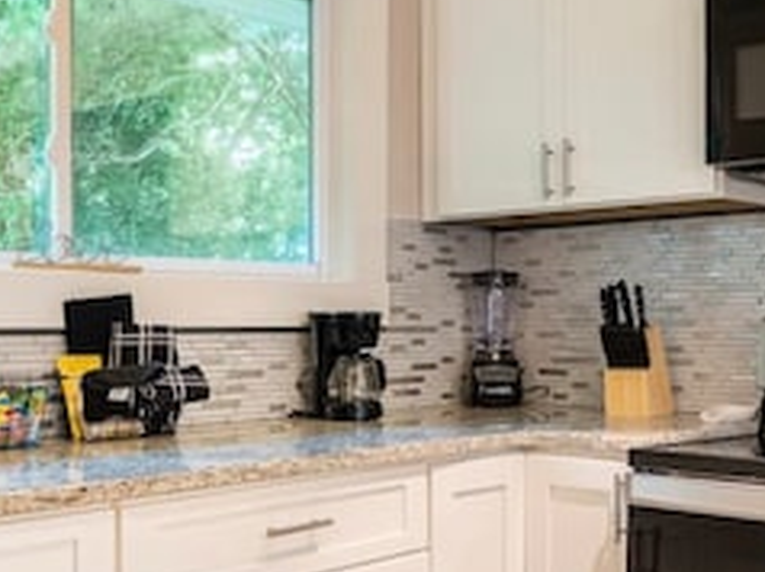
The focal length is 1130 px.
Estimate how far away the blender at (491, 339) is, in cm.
302.9
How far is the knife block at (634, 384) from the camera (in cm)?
264.1
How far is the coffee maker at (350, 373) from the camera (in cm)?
266.0
